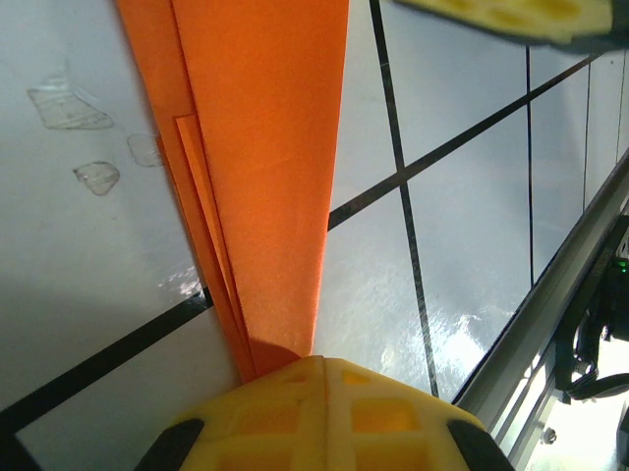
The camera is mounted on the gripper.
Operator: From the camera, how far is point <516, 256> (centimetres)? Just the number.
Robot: 18
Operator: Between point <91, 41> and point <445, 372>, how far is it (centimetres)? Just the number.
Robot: 15
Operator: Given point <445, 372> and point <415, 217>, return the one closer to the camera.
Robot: point <415, 217>
